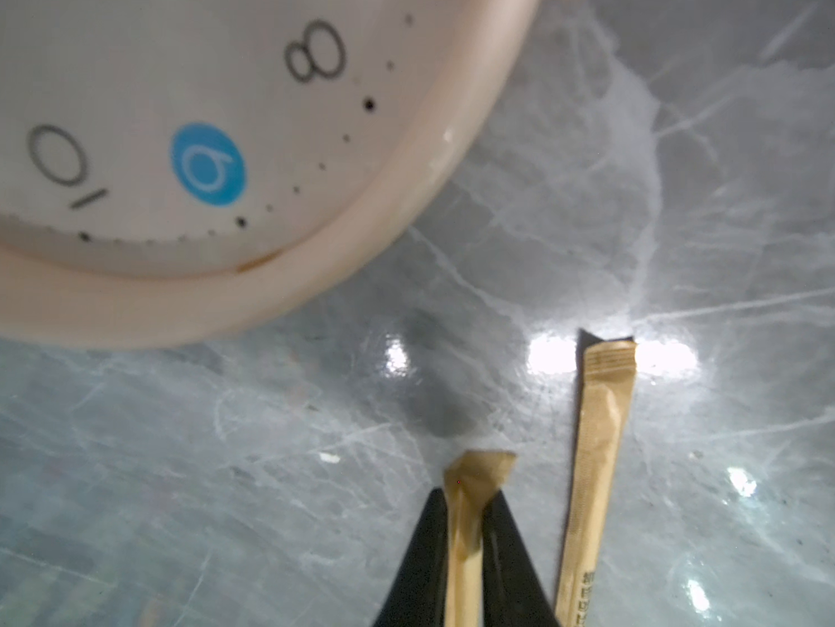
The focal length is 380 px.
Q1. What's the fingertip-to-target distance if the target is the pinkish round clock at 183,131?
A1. 0.093 meters.

